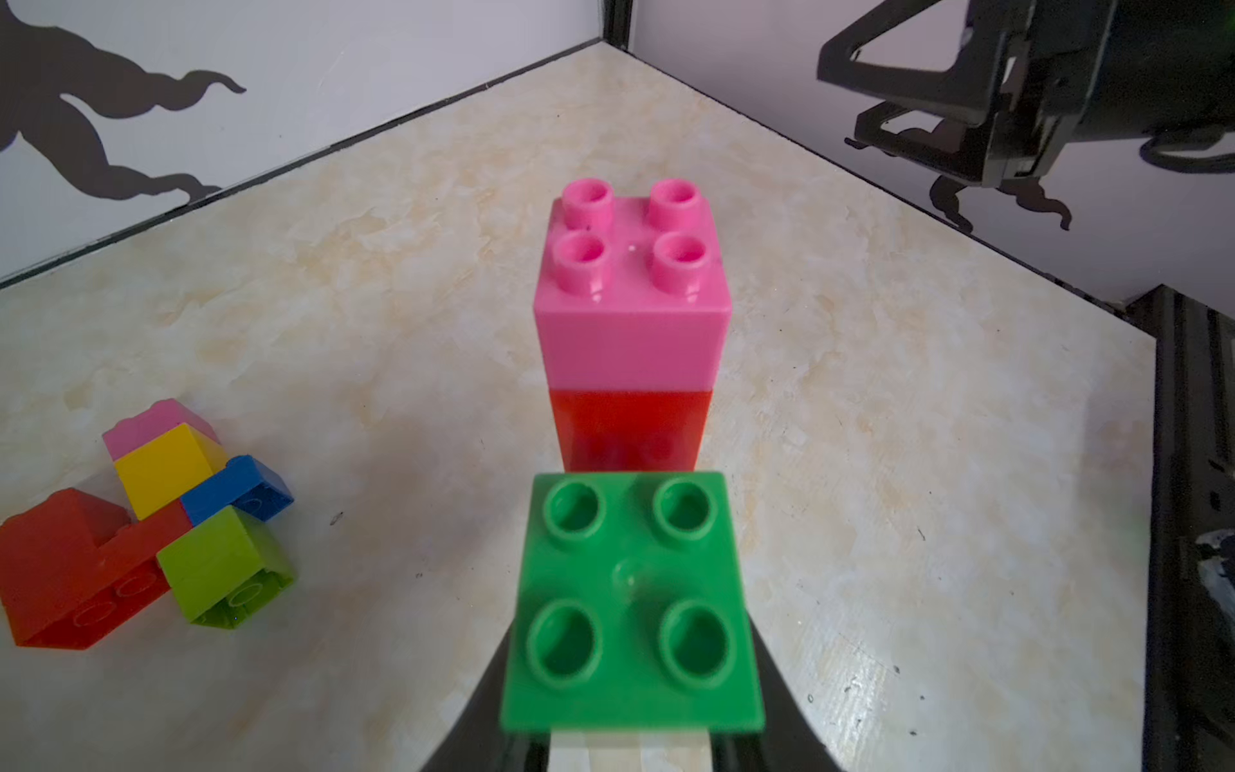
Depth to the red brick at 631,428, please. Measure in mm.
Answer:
88 mm
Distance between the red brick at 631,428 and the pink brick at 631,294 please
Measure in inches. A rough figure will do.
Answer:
1 in
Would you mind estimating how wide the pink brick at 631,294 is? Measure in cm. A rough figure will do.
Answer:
3 cm
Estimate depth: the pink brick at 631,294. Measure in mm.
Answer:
70 mm
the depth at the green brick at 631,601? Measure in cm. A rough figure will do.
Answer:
6 cm
